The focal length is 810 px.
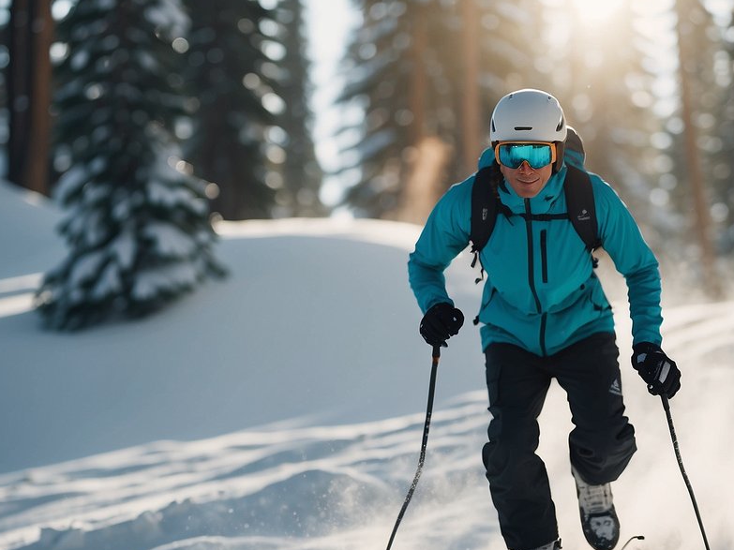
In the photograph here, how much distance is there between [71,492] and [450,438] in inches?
124

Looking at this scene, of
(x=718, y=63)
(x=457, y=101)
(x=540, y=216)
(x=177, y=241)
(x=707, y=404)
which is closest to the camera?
(x=540, y=216)

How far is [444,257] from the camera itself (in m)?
4.03

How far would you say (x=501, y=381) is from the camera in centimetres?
381

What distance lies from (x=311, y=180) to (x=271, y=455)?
32675 mm

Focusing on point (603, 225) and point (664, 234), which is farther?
point (664, 234)

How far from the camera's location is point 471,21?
22.5m

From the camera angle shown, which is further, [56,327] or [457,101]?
[457,101]

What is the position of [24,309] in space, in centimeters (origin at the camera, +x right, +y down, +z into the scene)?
(-502, 51, 1193)

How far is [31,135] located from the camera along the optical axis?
19.8 meters

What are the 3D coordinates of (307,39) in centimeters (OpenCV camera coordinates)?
(-285, -1114, 3910)

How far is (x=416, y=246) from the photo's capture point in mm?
4111

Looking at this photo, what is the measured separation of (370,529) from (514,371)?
71.4 inches

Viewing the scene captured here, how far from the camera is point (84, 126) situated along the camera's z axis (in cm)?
1154

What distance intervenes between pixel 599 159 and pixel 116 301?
22.3 meters

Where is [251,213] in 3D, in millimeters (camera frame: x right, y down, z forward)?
(-3444, -1838, 24417)

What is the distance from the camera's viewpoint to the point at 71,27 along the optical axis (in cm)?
1237

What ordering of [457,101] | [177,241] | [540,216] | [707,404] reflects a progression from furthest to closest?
[457,101], [177,241], [707,404], [540,216]

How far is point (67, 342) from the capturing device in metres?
10.6

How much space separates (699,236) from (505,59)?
8805 millimetres

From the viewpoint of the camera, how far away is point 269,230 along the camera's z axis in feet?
45.8

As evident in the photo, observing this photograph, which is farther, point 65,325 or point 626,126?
point 626,126

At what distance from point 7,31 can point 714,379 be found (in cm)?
1925
